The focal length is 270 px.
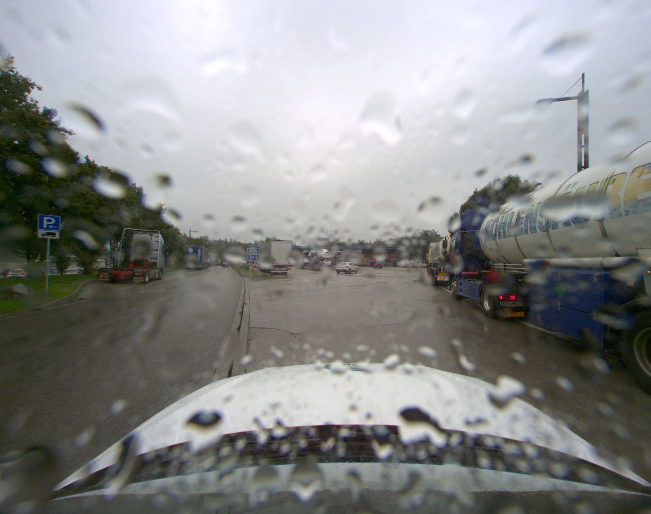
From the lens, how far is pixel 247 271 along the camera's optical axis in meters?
31.9

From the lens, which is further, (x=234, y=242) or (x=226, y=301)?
(x=234, y=242)

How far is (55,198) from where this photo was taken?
557 inches

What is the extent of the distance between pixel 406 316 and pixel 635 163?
5321 millimetres

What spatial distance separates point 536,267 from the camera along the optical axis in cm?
524

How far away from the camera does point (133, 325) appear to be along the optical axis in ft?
21.9

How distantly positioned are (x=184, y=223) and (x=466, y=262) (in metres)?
46.5

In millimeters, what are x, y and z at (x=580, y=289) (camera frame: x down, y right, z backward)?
(505, 3973, -3935)

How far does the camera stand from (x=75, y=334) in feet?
19.4

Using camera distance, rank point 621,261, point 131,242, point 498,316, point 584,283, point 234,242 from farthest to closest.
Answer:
point 234,242 → point 131,242 → point 498,316 → point 584,283 → point 621,261

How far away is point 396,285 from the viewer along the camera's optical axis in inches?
664

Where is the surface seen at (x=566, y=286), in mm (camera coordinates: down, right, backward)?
(488, 4064, -4285)

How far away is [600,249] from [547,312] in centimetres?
146

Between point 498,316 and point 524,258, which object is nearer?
point 524,258

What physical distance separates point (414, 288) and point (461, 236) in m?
5.11

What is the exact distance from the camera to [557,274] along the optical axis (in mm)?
4546

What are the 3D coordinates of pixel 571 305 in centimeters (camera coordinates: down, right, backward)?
(79, 404, -416)

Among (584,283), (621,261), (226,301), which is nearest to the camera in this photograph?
(621,261)

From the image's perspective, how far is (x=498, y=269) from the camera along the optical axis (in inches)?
310

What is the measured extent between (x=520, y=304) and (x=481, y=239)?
2.36m

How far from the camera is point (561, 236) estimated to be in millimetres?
4600

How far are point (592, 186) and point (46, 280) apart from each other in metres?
24.2

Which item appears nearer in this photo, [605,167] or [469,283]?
[605,167]
